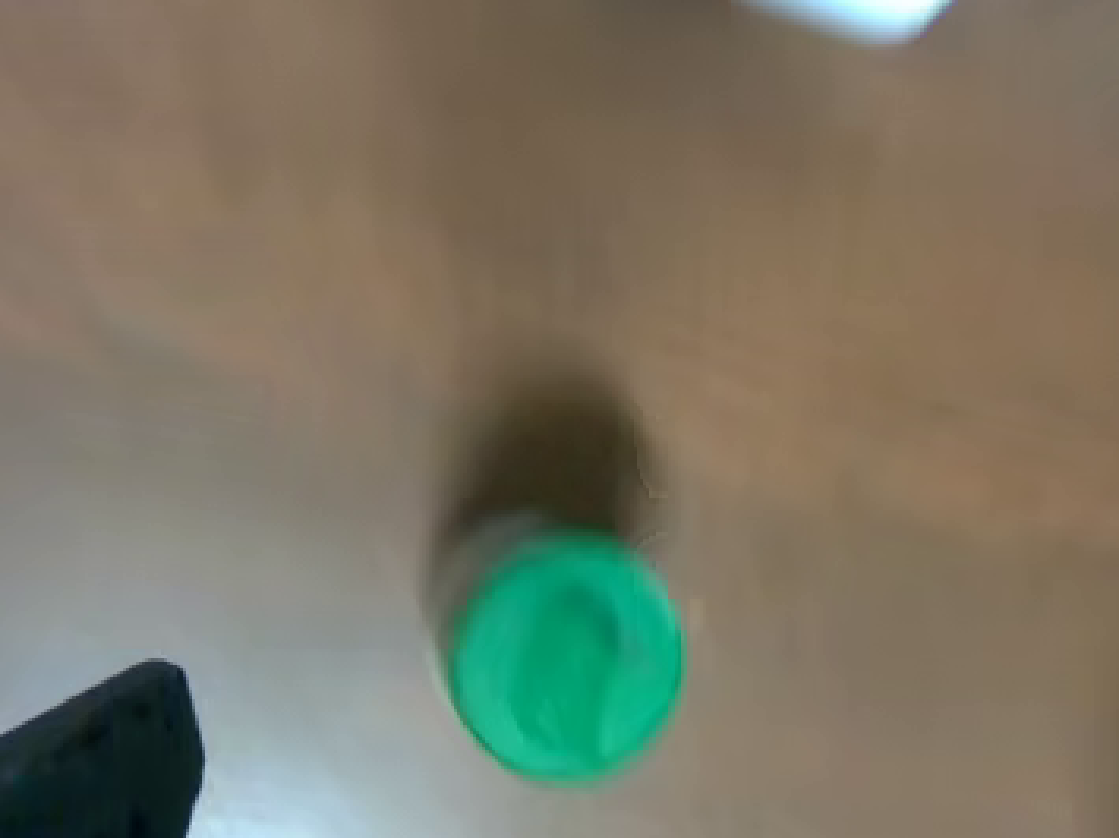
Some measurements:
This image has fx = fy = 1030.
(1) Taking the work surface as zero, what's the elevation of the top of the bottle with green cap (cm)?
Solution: about 8.0 cm
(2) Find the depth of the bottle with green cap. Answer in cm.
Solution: about 28.0 cm
